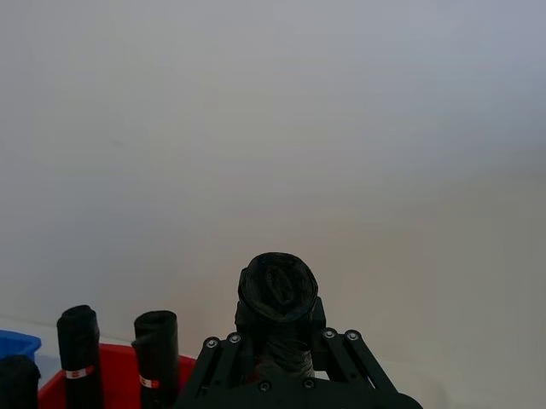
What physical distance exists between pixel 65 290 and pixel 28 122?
29.2 cm

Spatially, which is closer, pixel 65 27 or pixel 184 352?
pixel 65 27

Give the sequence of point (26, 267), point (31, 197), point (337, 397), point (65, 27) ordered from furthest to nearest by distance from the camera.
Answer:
point (26, 267) → point (31, 197) → point (65, 27) → point (337, 397)

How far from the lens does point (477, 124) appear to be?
0.406 metres

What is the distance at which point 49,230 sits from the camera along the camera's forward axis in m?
0.565

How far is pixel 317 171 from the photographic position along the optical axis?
0.457m

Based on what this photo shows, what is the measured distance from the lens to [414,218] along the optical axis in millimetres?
448

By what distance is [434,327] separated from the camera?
48.1 cm

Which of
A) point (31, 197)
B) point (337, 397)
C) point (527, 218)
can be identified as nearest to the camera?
point (337, 397)

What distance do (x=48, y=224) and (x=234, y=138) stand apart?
0.361m

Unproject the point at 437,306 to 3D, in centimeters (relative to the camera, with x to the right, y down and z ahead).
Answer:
(23.4, 14.4, 47.2)

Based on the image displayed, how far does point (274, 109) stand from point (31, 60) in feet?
1.240

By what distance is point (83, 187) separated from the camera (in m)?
0.533

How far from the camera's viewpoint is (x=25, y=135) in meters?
0.529

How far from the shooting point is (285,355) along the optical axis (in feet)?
0.485

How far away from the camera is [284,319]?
0.464 ft

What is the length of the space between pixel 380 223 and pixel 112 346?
41.7 cm

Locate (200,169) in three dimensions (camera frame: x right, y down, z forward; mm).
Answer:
(-105, -51, 489)

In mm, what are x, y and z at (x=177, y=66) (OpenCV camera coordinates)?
(-129, -190, 460)

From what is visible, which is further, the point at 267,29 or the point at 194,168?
the point at 194,168

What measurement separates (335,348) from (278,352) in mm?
27

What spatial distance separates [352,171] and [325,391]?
36.8 centimetres
